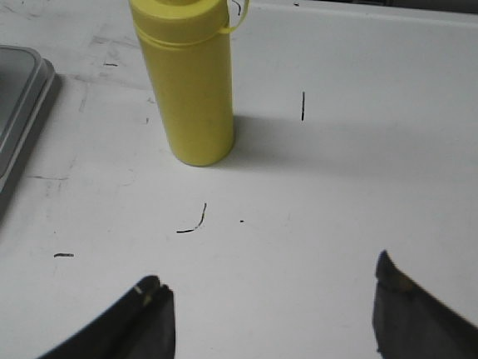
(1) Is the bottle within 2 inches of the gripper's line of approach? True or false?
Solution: False.
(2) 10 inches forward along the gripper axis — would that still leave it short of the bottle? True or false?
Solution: False.
